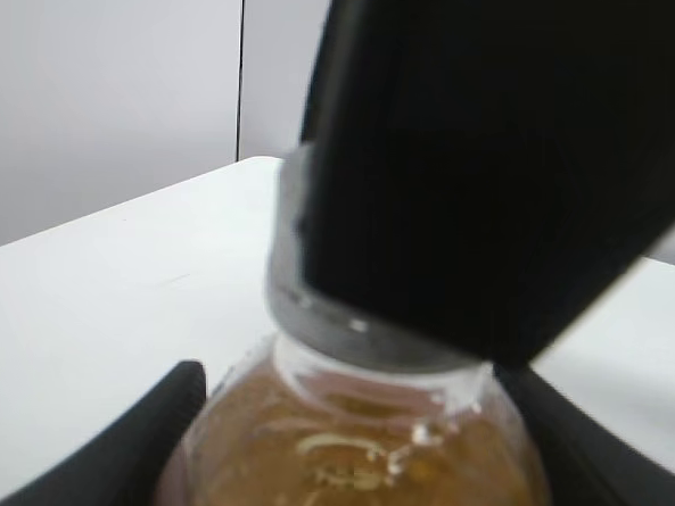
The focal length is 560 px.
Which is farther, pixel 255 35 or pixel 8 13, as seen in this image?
pixel 255 35

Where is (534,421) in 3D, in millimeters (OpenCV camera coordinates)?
(33, 28, 95)

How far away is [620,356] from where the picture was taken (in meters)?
0.407

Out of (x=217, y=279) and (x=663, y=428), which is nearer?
(x=663, y=428)

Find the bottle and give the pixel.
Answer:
(346,439)

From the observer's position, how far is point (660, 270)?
0.548 meters

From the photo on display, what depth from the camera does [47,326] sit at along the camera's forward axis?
360mm

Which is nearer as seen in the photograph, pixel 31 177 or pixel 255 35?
pixel 31 177

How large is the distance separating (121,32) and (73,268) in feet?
0.964

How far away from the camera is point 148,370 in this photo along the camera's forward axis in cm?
33.6

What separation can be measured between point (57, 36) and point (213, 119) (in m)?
0.236

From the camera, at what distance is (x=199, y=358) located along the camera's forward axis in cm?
35.0

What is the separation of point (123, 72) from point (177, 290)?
0.315 metres

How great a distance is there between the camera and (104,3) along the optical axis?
56.1cm

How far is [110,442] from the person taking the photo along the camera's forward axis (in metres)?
0.087

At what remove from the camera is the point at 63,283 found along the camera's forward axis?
407 millimetres

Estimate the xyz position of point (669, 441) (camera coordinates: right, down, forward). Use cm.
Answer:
(19.3, 11.0, 33.2)

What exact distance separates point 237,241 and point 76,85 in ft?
0.802
